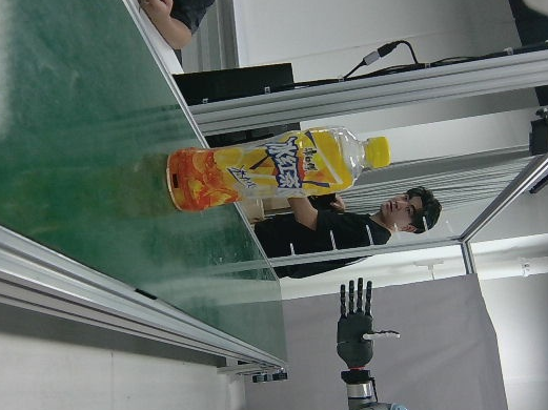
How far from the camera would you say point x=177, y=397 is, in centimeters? Approximately 102.4 cm.
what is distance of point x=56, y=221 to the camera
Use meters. It's 0.260 m away.
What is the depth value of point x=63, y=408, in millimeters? Approximately 594 mm.
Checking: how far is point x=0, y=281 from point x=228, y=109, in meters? I get 0.660 m.
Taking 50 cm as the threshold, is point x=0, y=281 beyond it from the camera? no
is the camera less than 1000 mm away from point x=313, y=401 no
